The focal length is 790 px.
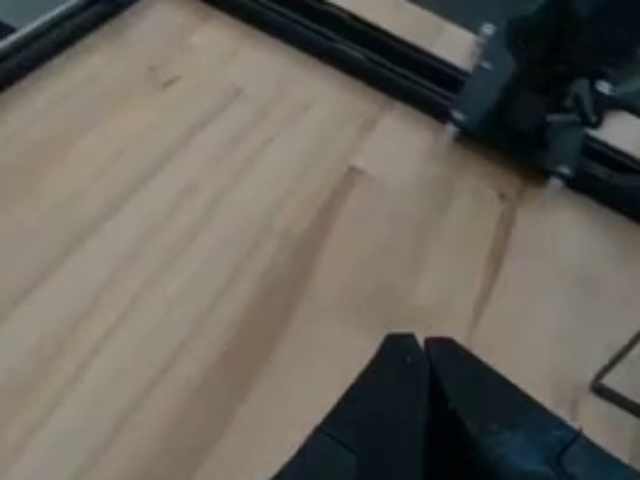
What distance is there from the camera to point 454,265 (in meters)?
0.614

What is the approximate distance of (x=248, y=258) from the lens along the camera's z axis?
562mm

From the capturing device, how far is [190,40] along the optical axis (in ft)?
2.365

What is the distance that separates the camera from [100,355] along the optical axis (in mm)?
477

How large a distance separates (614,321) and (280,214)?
0.923 feet

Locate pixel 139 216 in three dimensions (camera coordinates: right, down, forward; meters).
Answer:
(-0.126, -0.016, 0.560)

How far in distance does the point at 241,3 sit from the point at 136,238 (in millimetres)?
318

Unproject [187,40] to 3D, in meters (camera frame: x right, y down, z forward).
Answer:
(-0.119, -0.181, 0.720)

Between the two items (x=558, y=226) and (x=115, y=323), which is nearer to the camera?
(x=115, y=323)

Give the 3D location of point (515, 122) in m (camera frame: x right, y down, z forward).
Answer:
(0.179, -0.107, 0.710)

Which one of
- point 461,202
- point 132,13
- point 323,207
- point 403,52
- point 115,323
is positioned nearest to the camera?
point 115,323

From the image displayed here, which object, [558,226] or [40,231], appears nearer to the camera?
[40,231]

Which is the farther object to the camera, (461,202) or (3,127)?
(461,202)

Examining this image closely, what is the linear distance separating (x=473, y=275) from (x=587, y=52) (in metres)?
0.208

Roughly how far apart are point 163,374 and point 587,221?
0.417 meters

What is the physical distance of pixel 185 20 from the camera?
0.739 m

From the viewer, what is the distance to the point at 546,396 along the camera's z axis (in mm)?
549

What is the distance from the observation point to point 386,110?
73.1cm

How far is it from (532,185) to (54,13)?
1.453 feet

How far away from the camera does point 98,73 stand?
653 millimetres

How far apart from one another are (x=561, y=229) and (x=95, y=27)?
0.444 m

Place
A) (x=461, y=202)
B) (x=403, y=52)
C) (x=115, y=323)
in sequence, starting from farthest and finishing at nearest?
(x=403, y=52) > (x=461, y=202) > (x=115, y=323)

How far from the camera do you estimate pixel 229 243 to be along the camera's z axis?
0.567 meters
